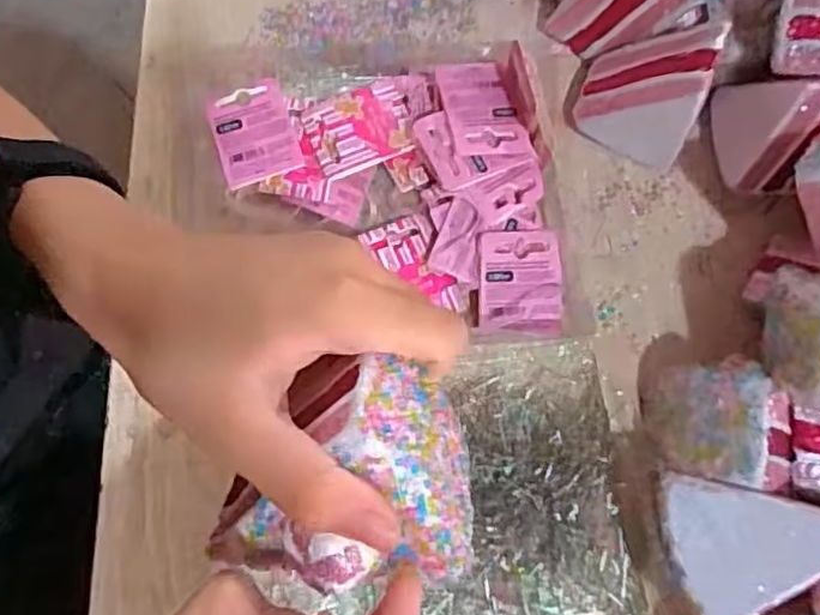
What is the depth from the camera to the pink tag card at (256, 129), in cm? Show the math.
Opposite edges: (241, 87), (269, 182)
Actual size across the view ~ 5.7 cm
Size in pixels = sqrt((269 - 241)**2 + (182 - 87)**2) = 99 px
Focal length ~ 700 px
Distance = focal length * actual size / size in pixels = 700 * 5.7 / 99 = 40.3 cm
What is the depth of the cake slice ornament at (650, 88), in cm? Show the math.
Opposite edges: (721, 19), (653, 173)
Actual size across the view ~ 9.1 cm
Size in pixels = sqrt((721 - 653)**2 + (173 - 19)**2) = 168 px
Distance = focal length * actual size / size in pixels = 700 * 9.1 / 168 = 37.9 cm
